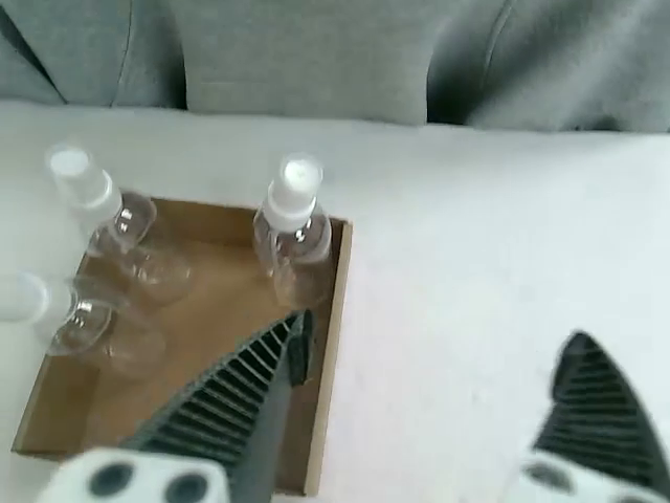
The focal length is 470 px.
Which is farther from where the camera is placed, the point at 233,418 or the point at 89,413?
the point at 89,413

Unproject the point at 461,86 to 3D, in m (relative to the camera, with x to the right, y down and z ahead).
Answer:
(0.093, -0.131, 0.375)

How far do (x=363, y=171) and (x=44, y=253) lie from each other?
26.5cm

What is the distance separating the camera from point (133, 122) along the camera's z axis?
1.374 ft

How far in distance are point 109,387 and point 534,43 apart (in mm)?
381

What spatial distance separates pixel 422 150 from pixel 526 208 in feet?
0.329

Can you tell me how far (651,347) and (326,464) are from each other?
0.836 feet

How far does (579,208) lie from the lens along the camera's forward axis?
40.2 centimetres

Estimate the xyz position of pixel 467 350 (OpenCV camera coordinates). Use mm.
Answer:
(91, 72, 347)

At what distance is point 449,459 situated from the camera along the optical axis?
31.3cm

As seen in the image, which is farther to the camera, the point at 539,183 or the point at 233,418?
the point at 539,183

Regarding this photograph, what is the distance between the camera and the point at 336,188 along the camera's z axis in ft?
1.299

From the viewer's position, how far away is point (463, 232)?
0.381m

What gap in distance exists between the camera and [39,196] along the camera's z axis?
394 millimetres

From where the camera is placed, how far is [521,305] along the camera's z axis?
0.364 m

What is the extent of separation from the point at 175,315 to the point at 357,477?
0.575 ft

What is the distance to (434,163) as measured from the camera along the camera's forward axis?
407 mm

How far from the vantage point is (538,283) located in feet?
1.219

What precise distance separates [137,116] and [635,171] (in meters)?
0.441

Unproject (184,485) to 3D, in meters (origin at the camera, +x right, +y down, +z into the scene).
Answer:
(-0.024, 0.036, 0.073)
